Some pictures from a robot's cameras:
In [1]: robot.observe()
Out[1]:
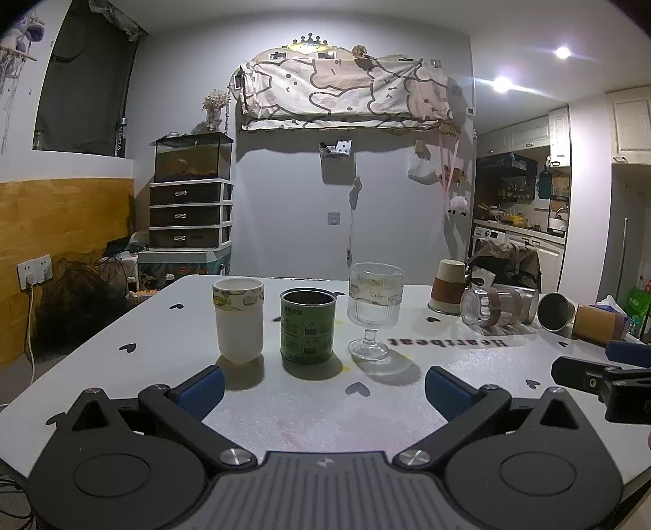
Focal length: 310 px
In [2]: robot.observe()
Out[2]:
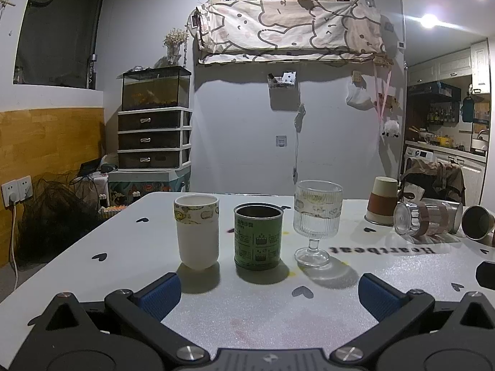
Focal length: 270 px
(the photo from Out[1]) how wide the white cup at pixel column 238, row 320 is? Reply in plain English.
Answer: 60 mm or so.
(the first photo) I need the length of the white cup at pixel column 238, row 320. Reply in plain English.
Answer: Around 112 mm long.
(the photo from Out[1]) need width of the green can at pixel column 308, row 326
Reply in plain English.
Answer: Around 68 mm, I'd say.
